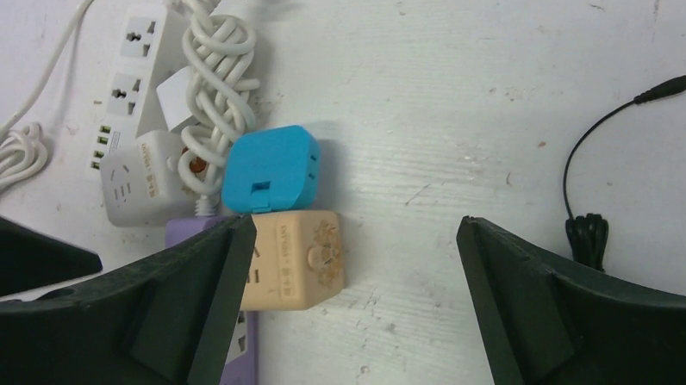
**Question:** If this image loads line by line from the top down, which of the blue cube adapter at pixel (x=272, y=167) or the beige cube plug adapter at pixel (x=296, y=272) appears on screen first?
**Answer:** The blue cube adapter

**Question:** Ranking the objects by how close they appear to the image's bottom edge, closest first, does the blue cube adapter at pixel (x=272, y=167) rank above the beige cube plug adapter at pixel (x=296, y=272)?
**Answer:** No

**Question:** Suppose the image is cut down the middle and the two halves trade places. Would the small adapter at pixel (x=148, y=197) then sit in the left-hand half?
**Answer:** No

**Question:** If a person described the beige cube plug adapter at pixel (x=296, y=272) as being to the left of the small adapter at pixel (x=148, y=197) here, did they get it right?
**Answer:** No

